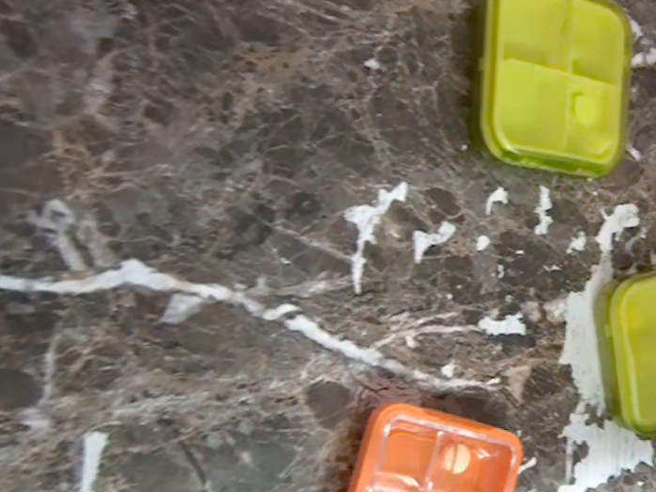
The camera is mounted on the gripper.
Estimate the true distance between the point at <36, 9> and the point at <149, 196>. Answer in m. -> 0.057
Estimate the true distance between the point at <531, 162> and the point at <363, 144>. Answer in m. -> 0.067
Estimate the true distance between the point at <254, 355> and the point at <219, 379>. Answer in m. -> 0.013
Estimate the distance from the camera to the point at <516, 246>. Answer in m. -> 0.263
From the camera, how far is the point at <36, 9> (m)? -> 0.218
